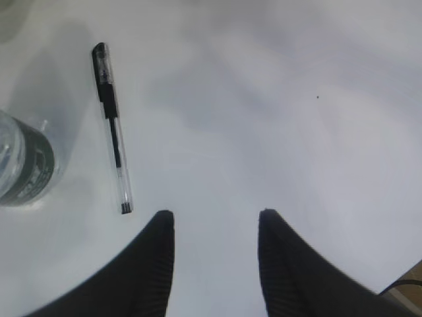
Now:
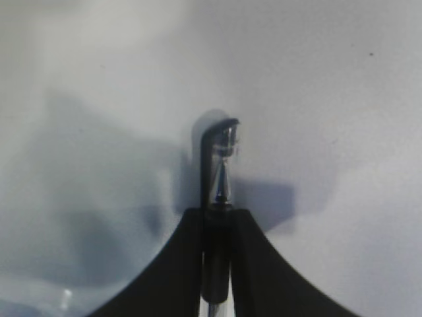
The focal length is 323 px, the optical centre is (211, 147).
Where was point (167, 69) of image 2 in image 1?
[93, 29]
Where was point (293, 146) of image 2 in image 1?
[142, 57]
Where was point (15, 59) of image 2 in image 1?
[36, 25]
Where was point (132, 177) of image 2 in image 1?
[77, 68]
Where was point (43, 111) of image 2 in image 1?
[44, 42]
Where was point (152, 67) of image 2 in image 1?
[87, 28]
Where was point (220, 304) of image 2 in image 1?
[115, 121]
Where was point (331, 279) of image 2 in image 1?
[164, 112]
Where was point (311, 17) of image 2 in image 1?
[143, 15]
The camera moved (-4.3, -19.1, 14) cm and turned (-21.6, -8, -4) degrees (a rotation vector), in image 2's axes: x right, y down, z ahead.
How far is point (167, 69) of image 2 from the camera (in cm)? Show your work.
In image 1: (93, 29)
Lens distortion: small
Without the rotation = (93, 29) rotated by (21.6, 8, 4) degrees = (134, -139)
Parallax in y = -139 - 69 = -208 px
Pixels from centre = -139 - 147 = -286 px
Depth = (focal length × move down - pixels from centre × move ahead) / parallax = (323 × (-19.1) - (-286) × 14) / (-208) = (-6169.3 - (-4004)) / (-208) = -2165.3 / (-208) = 10.4 cm
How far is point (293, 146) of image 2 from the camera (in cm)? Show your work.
In image 1: (142, 57)
Lens distortion: small
Without the rotation = (142, 57) rotated by (21.6, 8, 4) degrees = (192, -98)
Parallax in y = -98 - 146 = -244 px
Pixels from centre = -98 - 147 = -245 px
Depth = (focal length × move down - pixels from centre × move ahead) / parallax = (323 × (-19.1) - (-245) × 14) / (-244) = (-6169.3 - (-3430)) / (-244) = -2739.3 / (-244) = 11.2 cm
